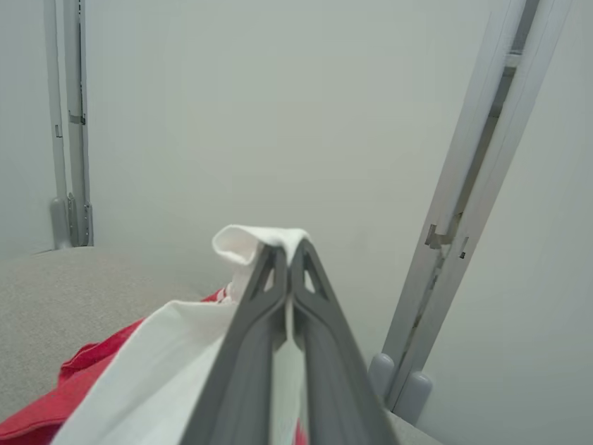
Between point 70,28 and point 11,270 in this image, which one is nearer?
point 11,270

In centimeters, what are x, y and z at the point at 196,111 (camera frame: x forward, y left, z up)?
(74.7, 21.9, 24.3)

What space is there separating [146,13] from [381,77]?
565 mm

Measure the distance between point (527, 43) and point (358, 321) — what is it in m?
0.491

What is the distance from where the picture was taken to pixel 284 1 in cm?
59.3

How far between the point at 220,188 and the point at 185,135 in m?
0.154

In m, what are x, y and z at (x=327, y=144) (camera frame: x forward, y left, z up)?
(0.619, -0.054, 0.138)

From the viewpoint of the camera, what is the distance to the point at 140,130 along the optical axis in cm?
84.7

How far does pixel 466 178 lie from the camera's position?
53.1 cm

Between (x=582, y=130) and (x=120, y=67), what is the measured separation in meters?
0.924

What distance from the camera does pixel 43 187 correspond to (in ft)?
3.177

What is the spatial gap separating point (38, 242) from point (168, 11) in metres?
0.774

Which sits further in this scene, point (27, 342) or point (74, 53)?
point (74, 53)

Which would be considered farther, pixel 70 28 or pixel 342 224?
pixel 70 28

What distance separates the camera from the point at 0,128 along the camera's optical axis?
0.837m

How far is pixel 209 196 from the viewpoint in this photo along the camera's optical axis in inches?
30.73

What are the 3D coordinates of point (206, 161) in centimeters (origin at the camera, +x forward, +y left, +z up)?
(76.2, 19.9, 13.7)

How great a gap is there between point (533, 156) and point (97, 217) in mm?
1068

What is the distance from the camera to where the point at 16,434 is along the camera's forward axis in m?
0.190

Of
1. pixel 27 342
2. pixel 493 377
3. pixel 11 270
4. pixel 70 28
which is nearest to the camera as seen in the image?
pixel 27 342

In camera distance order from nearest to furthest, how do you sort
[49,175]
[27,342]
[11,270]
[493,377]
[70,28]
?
[27,342]
[11,270]
[493,377]
[70,28]
[49,175]

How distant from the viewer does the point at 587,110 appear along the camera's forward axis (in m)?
0.442

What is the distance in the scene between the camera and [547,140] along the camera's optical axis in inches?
18.48
